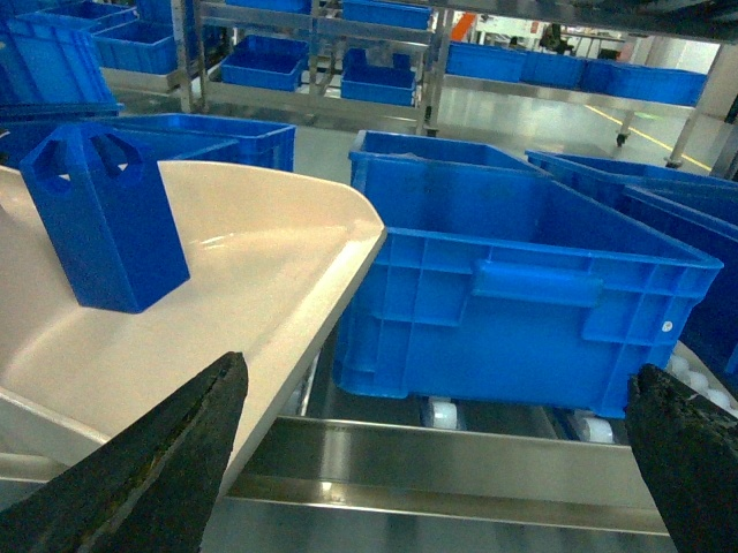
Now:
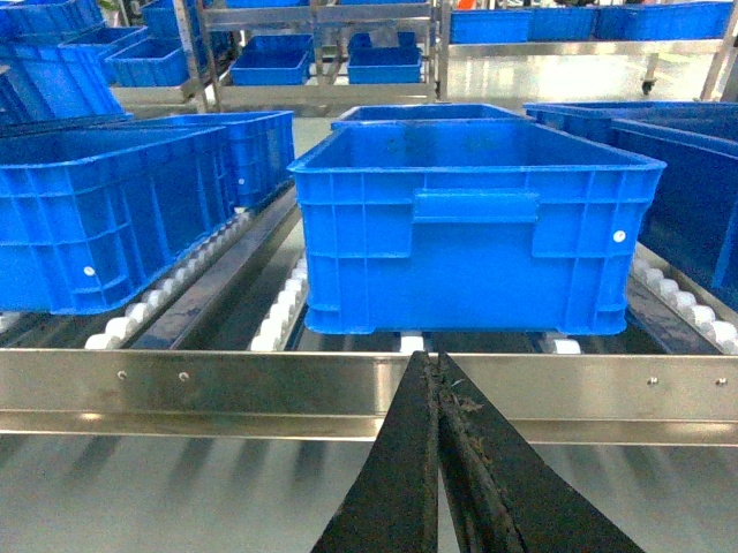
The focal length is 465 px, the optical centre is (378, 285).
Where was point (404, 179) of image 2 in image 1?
[468, 249]
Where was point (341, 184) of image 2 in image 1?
[402, 246]
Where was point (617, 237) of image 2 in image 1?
[665, 327]
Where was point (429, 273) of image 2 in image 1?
[475, 344]
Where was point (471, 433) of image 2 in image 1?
on the gripper
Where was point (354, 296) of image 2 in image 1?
[393, 359]
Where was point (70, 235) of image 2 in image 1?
hidden
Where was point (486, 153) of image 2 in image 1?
[501, 203]
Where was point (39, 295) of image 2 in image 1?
hidden
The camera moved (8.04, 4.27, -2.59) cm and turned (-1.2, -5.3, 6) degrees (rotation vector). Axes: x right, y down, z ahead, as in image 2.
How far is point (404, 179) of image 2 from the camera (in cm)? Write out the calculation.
Same point in image 1: (468, 249)
Lens distortion: small
Corrected for the turn = (468, 249) rotated by (1.2, 5.3, -6) degrees = (509, 227)
Parallax in x = 509 − 404 = 105 px
Pixels from centre = 509 − 378 = 131 px
Depth = (focal length × move right − pixels from centre × move ahead) ÷ parallax = (465 × 8.04 − 131 × (-2.59)) ÷ 105 = (3738.6 − (-339.29)) ÷ 105 = 4077.89 ÷ 105 = 38.8 cm
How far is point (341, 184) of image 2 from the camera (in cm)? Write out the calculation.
Same point in image 1: (402, 246)
Lens distortion: small
Corrected for the turn = (402, 246) rotated by (1.2, 5.3, -6) degrees = (441, 231)
Parallax in x = 441 − 341 = 100 px
Pixels from centre = 441 − 378 = 63 px
Depth = (focal length × move right − pixels from centre × move ahead) ÷ parallax = (465 × 8.04 − 63 × (-2.59)) ÷ 100 = (3738.6 − (-163.17)) ÷ 100 = 3901.77 ÷ 100 = 39.0 cm
